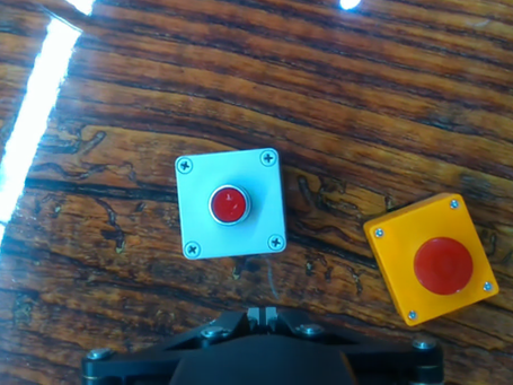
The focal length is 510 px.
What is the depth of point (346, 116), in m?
0.439
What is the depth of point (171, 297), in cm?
44.5
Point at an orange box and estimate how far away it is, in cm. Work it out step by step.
Pixel: (438, 272)
Edge pixels: (410, 206), (451, 309)
Size in pixels = √((451 - 410)² + (309 - 206)²) = 111 px
Real size ≈ 8.1 cm
Depth = focal length × real size / size in pixels = 510 × 8.1 / 111 = 37.2 cm
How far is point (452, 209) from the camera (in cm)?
37.2
